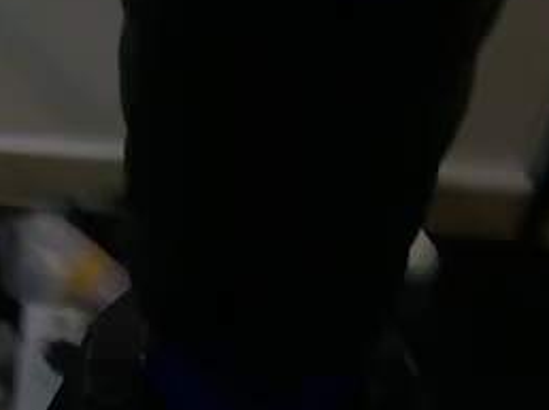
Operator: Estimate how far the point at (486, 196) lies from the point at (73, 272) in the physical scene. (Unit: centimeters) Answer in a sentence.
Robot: The distance from the point at (73, 272) to the point at (486, 196) is 38 cm.
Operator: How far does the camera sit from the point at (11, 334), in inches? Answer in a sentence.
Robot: Seen from the camera, the point at (11, 334) lies at a depth of 27 in.
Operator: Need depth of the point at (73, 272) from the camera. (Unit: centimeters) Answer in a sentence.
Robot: The estimated depth of the point at (73, 272) from the camera is 69 cm.
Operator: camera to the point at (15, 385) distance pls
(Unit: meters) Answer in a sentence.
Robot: From where the picture was taken, the point at (15, 385) is about 0.68 m away.
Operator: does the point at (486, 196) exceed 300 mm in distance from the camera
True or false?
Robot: true
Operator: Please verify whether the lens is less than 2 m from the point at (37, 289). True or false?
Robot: true
